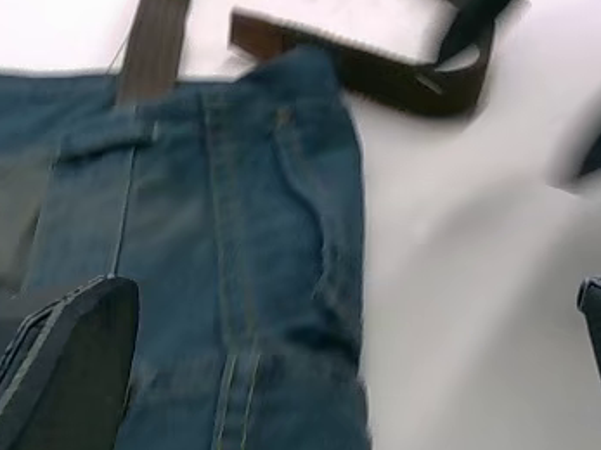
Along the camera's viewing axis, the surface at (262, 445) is 23.1 centimeters out.
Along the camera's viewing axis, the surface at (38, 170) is 34.1 centimeters out.
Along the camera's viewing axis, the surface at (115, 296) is 9.1 centimeters out.
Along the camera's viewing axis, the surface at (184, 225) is 31.3 centimeters out.
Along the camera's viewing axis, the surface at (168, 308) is 28.1 centimeters out.
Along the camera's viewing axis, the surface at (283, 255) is 29.8 centimeters out.
